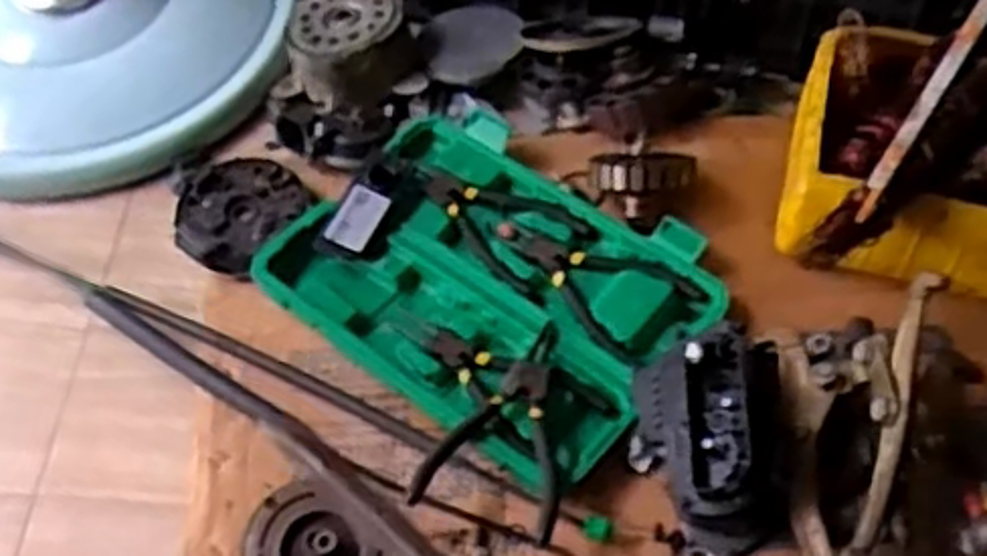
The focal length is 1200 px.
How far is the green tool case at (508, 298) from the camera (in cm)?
87.9
